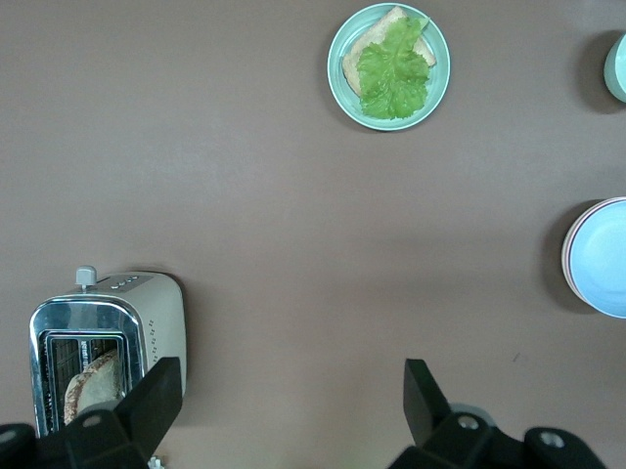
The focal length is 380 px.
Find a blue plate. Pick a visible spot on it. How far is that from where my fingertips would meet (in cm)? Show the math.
Where the fingertips would meet: at (292, 381), depth ≈ 16.4 cm
Blue plate: at (603, 256), depth ≈ 65.1 cm
Forward = object depth - fingertip depth = 65.1 - 16.4 = 48.7 cm
Right of the fingertips ≈ 50.9 cm
Down from the fingertips ≈ -3.1 cm
Total distance = √(forward² + right² + down²) = √(48.7² + 50.9² + (-3.1)²) = 70.5 cm
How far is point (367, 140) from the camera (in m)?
0.641
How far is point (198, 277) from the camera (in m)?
0.668
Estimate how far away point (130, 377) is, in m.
0.515
